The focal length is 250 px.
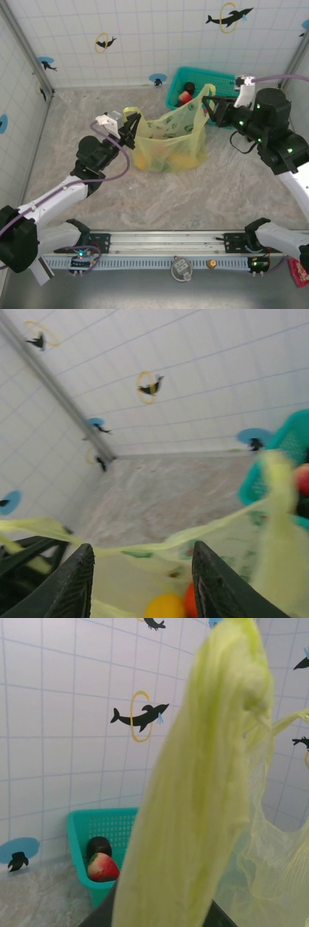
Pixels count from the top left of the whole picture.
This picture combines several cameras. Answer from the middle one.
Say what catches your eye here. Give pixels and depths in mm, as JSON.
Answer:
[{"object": "yellow fruit", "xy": [164, 607], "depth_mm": 447}]

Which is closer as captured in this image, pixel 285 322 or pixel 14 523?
pixel 14 523

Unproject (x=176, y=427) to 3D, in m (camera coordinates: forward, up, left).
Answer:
(0.777, 0.109, -0.065)

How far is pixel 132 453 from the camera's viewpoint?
98.3 cm

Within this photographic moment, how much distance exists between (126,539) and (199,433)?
368 millimetres

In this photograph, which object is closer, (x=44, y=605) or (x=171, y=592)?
(x=44, y=605)

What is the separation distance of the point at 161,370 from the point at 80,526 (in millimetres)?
538

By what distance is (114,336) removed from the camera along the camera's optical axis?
0.619 metres

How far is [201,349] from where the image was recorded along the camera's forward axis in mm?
557

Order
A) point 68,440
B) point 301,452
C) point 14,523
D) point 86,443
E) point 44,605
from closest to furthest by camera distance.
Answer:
point 44,605, point 14,523, point 301,452, point 68,440, point 86,443

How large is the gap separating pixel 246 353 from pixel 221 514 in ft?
1.152

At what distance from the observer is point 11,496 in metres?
0.736

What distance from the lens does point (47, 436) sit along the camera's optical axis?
2.734 feet

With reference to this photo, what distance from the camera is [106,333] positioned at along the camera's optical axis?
2.031 feet

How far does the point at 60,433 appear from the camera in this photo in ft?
2.861

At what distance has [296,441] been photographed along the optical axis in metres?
0.561

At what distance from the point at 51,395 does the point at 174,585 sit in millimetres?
711

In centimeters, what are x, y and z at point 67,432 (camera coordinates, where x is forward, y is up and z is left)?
(89.6, 11.1, 31.7)
